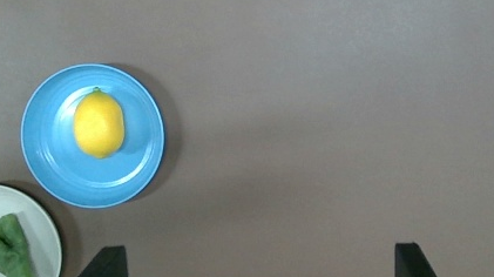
Q1. If a vertical line is drawn on the image halfway between the crinkled green lettuce and the lemon, is the crinkled green lettuce to its right or left?
A1. left

Q2. If the crinkled green lettuce tows the lemon behind it, which way is the pair heading in the image, right or left?
A2. left

Q3. Sharing only one half of the picture, right or left, which half would mostly show the blue plate at (87,182)?
A3. left

Q4. Which of the blue plate at (87,182) or the lemon would leave more free room in a box after being packed?
A4. the lemon

Q5. If a label said the lemon is longer than the blue plate at (87,182), would the label be inaccurate?
A5. yes

